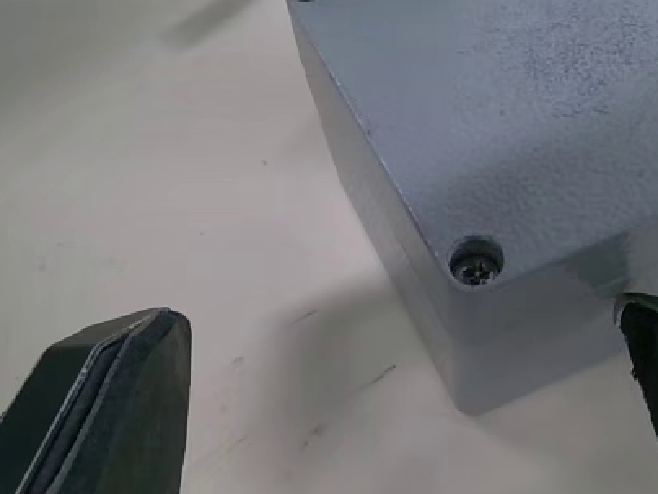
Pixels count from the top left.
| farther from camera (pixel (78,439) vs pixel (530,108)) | pixel (530,108) |
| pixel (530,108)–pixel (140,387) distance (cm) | 7 |
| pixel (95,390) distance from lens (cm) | 7 |
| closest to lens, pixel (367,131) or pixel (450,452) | pixel (367,131) |
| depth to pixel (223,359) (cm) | 15 |
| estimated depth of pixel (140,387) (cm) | 7 |
